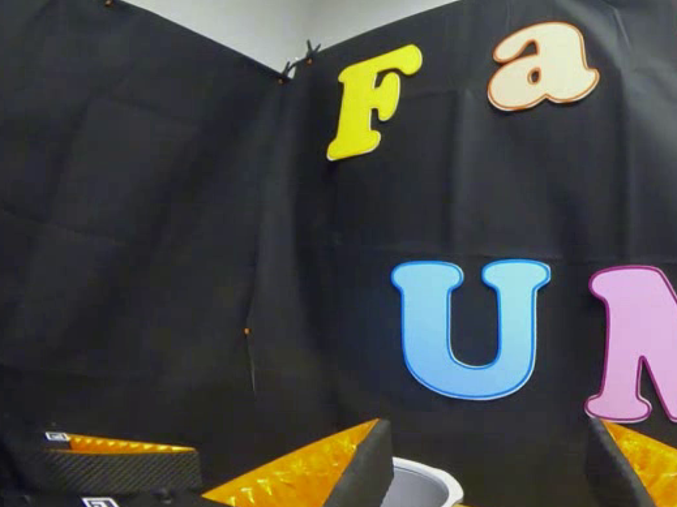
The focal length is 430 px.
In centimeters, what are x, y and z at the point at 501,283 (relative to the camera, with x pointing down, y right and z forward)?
(5.1, 23.6, 57.3)

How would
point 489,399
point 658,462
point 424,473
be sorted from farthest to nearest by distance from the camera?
point 489,399 → point 424,473 → point 658,462

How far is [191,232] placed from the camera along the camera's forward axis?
3.285 feet

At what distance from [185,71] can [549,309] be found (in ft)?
3.827

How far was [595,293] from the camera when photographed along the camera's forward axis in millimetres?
456

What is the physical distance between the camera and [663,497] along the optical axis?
2.36 inches

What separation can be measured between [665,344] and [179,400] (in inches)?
38.96

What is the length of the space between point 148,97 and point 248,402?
3.027ft

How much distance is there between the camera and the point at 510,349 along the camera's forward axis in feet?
1.754

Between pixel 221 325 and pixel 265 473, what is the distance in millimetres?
936

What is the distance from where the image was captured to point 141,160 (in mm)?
977

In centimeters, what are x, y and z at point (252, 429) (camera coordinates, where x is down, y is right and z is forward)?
(48.5, -25.0, 95.7)

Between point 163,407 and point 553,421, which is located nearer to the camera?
point 553,421

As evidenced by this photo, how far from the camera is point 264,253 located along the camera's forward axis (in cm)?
106.6

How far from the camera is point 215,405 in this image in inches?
37.13

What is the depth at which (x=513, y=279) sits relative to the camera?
0.560 meters

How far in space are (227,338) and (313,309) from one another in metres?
0.243

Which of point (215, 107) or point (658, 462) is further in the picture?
point (215, 107)

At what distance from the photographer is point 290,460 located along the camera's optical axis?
0.113m

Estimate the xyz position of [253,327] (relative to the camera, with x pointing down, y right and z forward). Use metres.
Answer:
(0.205, -0.221, 1.022)

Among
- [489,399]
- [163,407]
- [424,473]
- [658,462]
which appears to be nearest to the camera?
[658,462]

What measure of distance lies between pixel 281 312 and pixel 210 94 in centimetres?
71.3

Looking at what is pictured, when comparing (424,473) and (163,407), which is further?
(163,407)
